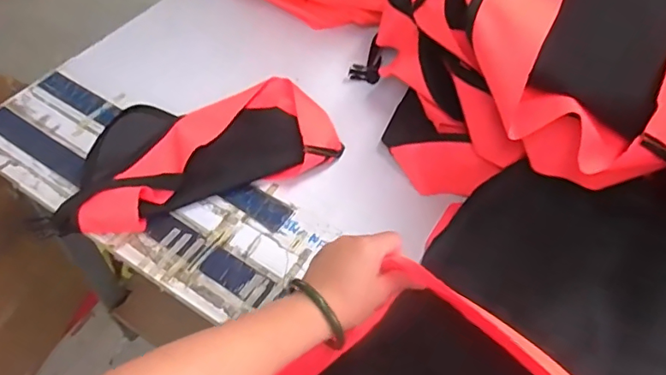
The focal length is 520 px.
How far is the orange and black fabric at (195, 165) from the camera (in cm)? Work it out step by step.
Edge pixels: (45, 224), (332, 122)
True size ≈ 39.8 cm
Apparent size = √((332 - 45)² + (224 - 122)²) = 305 px
Distance = focal length × true size / apparent size = 520 × 39.8 / 305 = 67.9 cm
